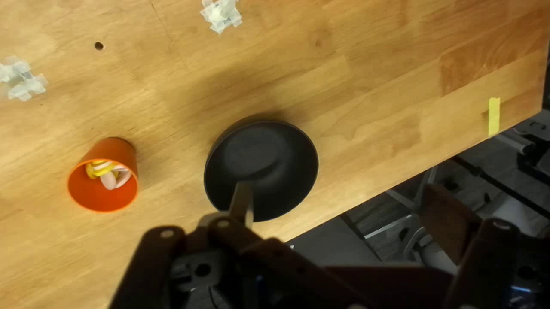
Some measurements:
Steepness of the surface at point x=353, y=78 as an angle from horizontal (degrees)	0°
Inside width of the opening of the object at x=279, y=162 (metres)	0.160 m
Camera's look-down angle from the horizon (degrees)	57°
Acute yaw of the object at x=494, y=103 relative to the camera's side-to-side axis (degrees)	70°
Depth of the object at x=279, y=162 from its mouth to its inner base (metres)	0.060 m
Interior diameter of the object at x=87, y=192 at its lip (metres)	0.072 m
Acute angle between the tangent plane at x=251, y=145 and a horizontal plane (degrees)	0°
